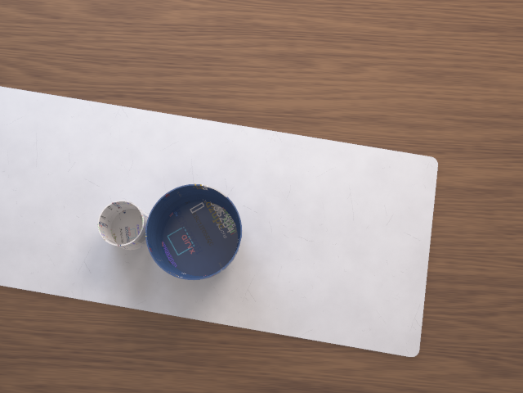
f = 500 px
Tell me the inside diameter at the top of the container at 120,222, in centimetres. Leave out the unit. 5.0
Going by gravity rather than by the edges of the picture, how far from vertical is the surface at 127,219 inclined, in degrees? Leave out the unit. 90
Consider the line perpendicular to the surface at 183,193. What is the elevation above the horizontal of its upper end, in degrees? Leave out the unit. 4
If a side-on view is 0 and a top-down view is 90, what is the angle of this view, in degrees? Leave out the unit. 78
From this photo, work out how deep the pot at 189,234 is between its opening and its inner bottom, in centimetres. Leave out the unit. 6.5
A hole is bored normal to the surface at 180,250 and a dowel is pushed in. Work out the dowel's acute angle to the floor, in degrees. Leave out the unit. 90
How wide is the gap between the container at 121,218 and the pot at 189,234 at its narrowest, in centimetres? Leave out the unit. 0.8
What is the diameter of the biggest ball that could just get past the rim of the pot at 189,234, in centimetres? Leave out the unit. 10.4
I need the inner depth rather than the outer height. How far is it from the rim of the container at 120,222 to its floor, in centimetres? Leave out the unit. 4.6
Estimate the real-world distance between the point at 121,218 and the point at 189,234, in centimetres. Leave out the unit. 8.8
